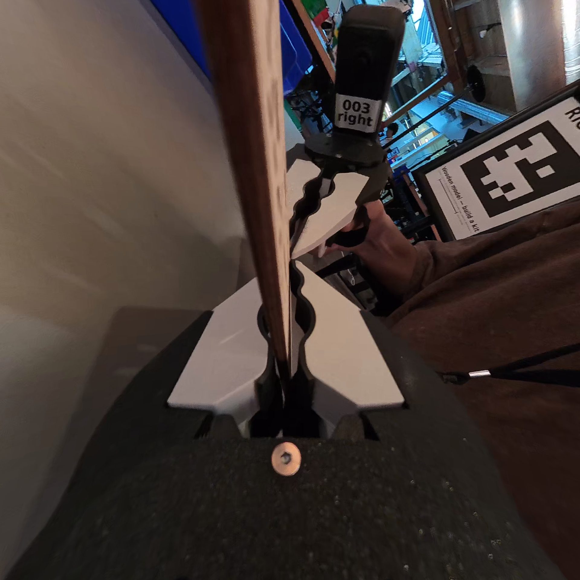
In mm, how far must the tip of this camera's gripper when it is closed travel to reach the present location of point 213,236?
86

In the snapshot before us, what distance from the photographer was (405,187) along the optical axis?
8.204 ft

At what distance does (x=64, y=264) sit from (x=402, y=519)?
152mm

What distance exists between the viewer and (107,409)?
0.346 ft

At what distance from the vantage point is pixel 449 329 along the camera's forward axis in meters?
0.28

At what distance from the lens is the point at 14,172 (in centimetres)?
11.2

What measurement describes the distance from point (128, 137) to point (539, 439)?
0.39 meters

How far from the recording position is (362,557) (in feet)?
0.13

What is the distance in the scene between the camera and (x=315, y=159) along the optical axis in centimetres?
21.3

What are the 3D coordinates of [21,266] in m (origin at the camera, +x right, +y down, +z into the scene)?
(-0.112, -0.010, 0.101)

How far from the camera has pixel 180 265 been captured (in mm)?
164

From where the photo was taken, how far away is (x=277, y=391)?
143mm

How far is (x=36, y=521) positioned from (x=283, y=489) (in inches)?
3.84

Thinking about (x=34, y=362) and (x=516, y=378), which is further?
(x=516, y=378)

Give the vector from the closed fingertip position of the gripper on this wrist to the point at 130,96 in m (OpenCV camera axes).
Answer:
(-0.123, -0.135, 0.035)

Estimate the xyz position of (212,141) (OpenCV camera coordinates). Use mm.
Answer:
(-82, -158, 258)

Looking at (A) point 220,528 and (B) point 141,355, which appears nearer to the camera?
(A) point 220,528

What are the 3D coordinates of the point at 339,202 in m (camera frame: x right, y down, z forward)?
(0.037, -0.064, 0.179)

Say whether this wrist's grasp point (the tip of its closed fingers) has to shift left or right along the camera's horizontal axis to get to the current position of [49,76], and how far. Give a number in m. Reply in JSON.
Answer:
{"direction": "left", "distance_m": 0.141}

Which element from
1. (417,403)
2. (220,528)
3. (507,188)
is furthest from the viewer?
(507,188)

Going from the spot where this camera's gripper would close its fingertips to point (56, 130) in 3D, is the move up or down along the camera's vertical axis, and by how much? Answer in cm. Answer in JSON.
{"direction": "up", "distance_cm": 7.3}

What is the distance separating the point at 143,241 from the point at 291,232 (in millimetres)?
93

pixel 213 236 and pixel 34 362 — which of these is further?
pixel 213 236

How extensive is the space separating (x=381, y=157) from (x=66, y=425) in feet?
0.88

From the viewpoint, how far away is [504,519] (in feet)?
0.15

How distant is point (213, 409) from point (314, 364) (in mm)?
31

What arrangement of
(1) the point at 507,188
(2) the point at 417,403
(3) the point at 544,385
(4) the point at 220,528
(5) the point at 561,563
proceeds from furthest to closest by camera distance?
1. (1) the point at 507,188
2. (3) the point at 544,385
3. (5) the point at 561,563
4. (2) the point at 417,403
5. (4) the point at 220,528
